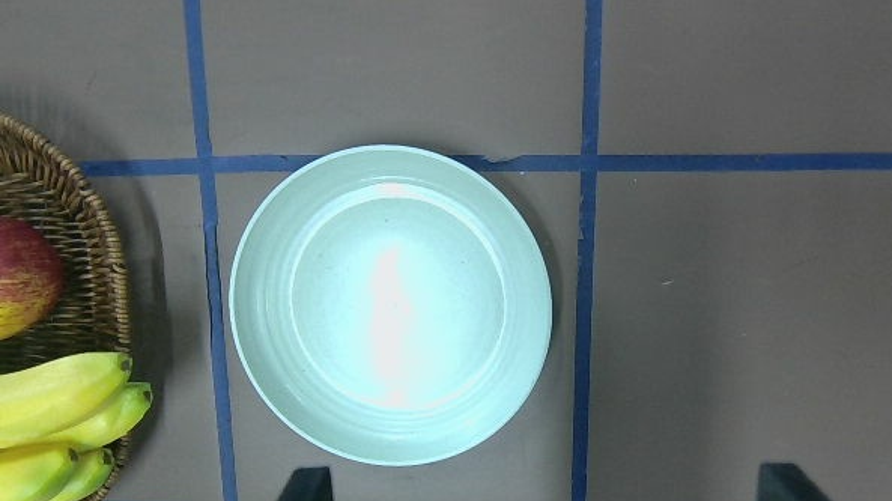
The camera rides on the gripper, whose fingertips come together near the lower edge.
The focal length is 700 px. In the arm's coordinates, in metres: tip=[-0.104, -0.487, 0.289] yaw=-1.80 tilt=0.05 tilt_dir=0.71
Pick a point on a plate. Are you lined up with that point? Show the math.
Plate: at (388, 297)
Going straight down, the gripper lands at: (539, 293)
Gap right in the picture ≈ -0.094 m
Gap up in the picture ≈ -0.003 m
Picture right, in the arm's axes = (cos(yaw), sin(yaw)) = (cos(-1.80), sin(-1.80)) = (-0.227, -0.974)
Picture up, in the arm's axes = (-sin(yaw), cos(yaw)) = (0.974, -0.227)
Move = gap right * picture right + gap up * picture up = -0.094 * (-0.227, -0.974) + (-0.003) * (0.974, -0.227) = (0.018, 0.092) m
Target = tip + move = (-0.104, -0.487) + (0.018, 0.092) = (-0.086, -0.395) m
Length of the move = sqrt(0.018^2 + 0.092^2) = 0.094 m
Lined up (within 0.02 m)? 0.094 >= 0.02, so no
